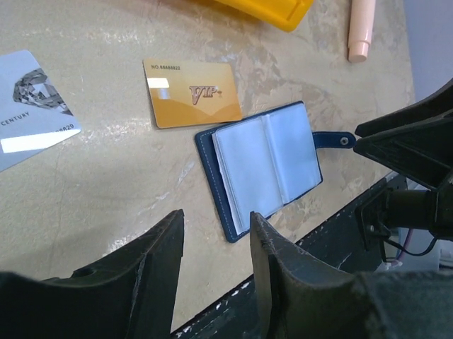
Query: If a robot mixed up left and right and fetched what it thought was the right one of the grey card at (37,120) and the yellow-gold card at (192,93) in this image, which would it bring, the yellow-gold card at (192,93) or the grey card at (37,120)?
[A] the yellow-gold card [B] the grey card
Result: B
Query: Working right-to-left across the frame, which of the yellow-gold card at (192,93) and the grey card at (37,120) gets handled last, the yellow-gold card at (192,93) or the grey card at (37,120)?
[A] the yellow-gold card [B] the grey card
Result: B
